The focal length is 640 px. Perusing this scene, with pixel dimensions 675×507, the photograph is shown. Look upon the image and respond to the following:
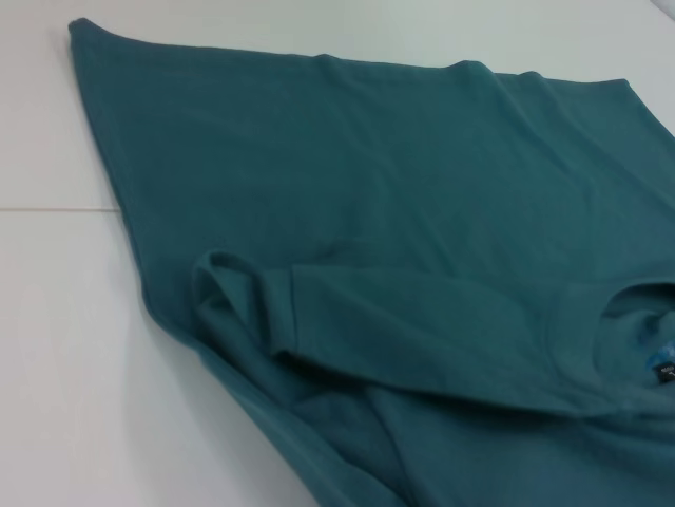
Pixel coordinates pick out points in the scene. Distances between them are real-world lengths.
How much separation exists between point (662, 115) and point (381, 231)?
17.03 inches

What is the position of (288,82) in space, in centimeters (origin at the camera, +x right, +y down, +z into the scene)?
(-3.0, -12.4, 45.6)

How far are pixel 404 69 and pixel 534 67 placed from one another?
172 mm

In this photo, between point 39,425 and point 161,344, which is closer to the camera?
point 39,425

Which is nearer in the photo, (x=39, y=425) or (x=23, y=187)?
(x=39, y=425)

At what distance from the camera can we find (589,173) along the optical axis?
512 millimetres

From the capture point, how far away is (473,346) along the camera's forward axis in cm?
33.2

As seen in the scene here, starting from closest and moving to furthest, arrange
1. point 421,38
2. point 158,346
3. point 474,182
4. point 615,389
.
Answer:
point 158,346 < point 615,389 < point 474,182 < point 421,38

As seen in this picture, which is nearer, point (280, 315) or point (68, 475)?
point (68, 475)

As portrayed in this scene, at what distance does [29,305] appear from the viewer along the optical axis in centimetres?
26.8

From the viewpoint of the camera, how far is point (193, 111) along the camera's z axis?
1.294ft

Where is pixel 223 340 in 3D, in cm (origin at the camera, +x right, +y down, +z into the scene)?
(-4.8, 3.7, 28.5)

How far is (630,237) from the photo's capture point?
0.463m

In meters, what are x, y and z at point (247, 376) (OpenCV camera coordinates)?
(-0.036, 0.052, 0.280)

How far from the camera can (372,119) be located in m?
0.460

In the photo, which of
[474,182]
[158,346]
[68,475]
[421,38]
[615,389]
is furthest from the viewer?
[421,38]

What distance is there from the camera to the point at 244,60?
18.03 inches

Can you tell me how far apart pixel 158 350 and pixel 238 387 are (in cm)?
3.8

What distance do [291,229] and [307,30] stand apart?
0.246m

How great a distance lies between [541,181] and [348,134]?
0.153m

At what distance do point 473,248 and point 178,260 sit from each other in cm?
18.1

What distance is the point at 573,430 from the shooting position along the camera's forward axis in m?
0.314

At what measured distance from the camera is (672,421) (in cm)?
33.7
